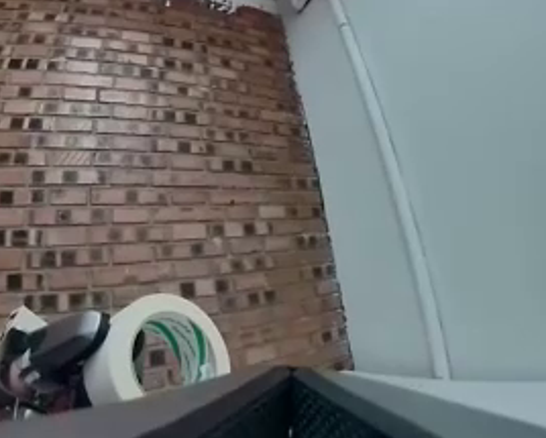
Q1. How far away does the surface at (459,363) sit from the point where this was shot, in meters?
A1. 0.700 m

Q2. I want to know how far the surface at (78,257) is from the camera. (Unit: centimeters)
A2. 79.6 cm

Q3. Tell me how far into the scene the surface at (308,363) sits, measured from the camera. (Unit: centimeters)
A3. 100.7 cm

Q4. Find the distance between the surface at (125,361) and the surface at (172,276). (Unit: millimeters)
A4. 744 mm

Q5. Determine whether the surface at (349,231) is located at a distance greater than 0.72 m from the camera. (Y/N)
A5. Y

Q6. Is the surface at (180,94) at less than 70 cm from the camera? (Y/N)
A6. N

